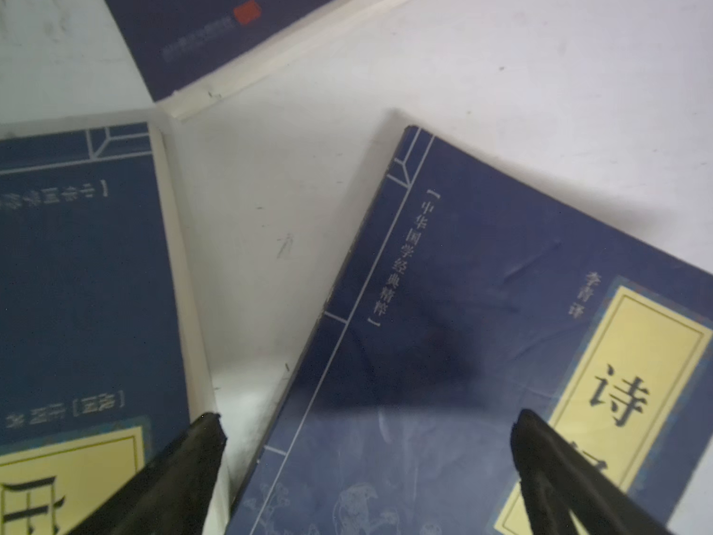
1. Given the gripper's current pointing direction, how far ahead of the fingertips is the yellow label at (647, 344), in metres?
About 0.019 metres along the axis.
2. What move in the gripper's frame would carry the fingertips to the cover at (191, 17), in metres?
Shift 0.054 metres left, 0.102 metres up and 0.051 metres forward.
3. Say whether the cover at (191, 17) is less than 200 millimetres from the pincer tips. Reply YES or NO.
YES
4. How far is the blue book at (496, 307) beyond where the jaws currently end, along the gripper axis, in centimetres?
Roughly 3.0 centimetres ahead of the tips.
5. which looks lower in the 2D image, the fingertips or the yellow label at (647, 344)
In the 2D image, the fingertips appear lower than the yellow label at (647, 344).
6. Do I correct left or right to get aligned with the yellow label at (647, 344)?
Right, I think.
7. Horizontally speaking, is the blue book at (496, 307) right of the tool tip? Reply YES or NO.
YES
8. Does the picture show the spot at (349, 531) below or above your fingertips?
In the picture, the spot at (349, 531) is below the fingertips.
